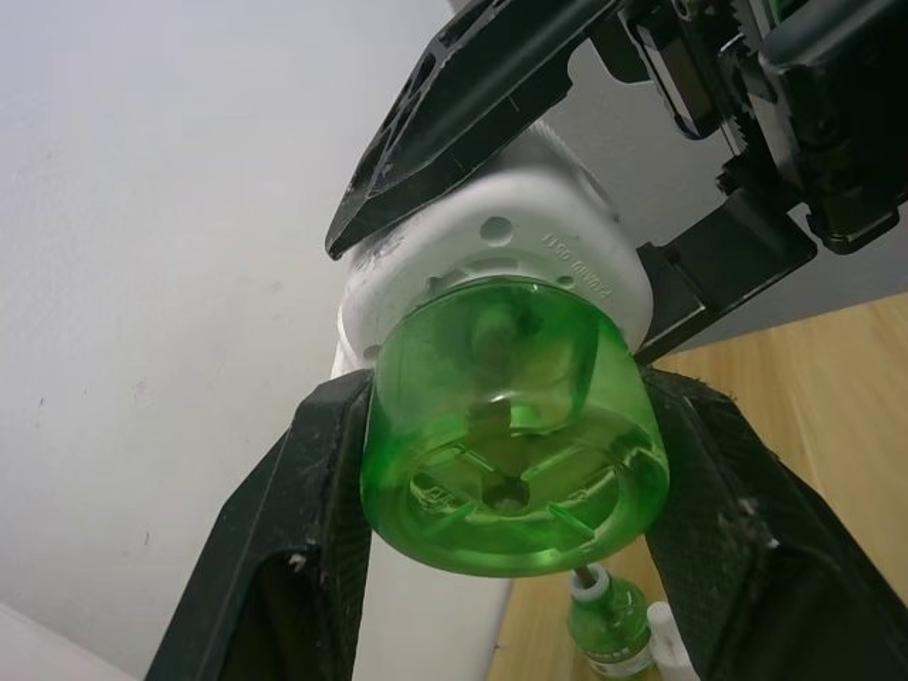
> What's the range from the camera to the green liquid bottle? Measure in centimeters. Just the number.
7.2
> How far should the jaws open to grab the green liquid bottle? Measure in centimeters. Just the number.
3.9
